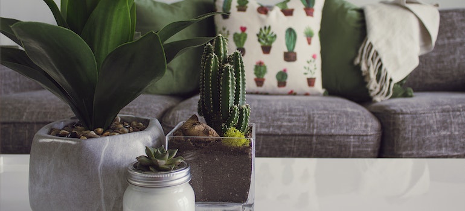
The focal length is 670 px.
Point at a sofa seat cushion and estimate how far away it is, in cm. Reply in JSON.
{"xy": [301, 125], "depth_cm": 176.6}
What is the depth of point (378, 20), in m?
2.175
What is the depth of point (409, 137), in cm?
178.9
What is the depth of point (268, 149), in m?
1.750
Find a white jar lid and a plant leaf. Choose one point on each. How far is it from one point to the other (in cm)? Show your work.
White jar lid: pixel (159, 176), depth: about 78.3 cm
Plant leaf: pixel (62, 61), depth: about 80.9 cm
Gap in the image plane: about 18.1 cm
Depth gap = 80.9 - 78.3 = 2.6 cm
Straight-line distance = sqrt(gap in the image plane^2 + depth gap^2) = sqrt(18.1^2 + 2.6^2) = 18.3 cm
